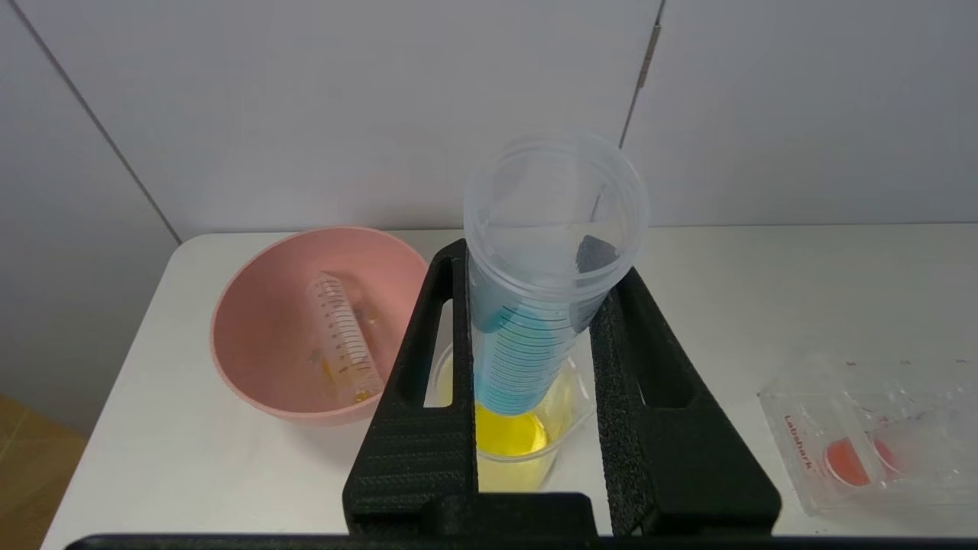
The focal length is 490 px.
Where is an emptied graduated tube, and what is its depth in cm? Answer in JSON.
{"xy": [348, 363], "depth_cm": 33.3}
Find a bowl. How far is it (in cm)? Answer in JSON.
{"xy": [266, 342], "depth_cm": 36.2}
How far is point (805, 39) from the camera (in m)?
0.337
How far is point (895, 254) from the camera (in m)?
0.459
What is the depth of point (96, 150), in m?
0.382
